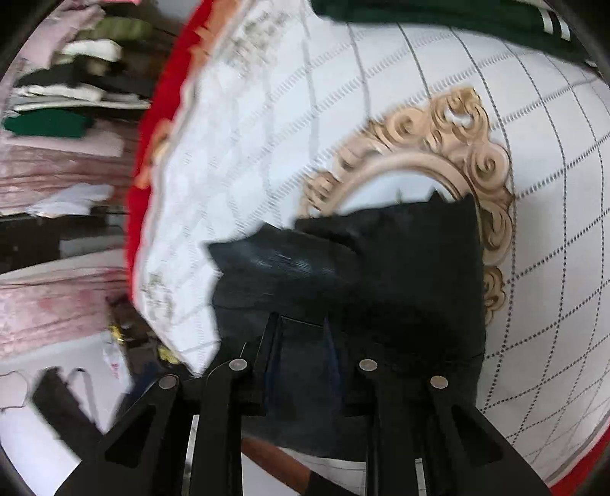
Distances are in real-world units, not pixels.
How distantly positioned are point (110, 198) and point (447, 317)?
2122 mm

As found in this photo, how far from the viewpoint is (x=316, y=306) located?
168 millimetres

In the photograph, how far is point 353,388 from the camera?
0.212 ft

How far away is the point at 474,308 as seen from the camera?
0.128 metres

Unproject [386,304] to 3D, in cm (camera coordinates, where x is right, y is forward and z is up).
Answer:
(5.6, 14.7, -3.3)

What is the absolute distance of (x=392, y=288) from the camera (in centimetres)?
14.6

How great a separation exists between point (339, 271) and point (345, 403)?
10.4 centimetres

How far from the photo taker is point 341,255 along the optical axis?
16.0 cm

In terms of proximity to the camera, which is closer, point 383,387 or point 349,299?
point 383,387

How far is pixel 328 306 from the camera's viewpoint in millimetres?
164

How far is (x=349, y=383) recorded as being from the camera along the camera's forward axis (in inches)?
2.64

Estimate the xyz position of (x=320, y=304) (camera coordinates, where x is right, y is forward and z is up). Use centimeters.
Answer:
(1.3, 16.7, -3.5)

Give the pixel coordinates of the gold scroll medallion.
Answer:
[450, 137]

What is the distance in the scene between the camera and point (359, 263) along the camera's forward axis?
157mm

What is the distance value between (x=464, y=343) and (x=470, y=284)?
0.042 meters
